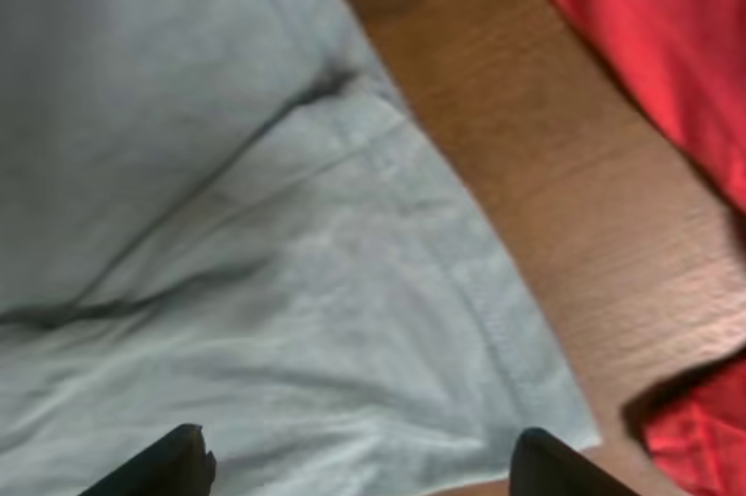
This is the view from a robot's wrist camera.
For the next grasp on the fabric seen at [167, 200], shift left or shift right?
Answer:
It's left for the fabric seen at [167, 200].
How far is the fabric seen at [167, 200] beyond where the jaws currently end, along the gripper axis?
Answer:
Approximately 112 mm.
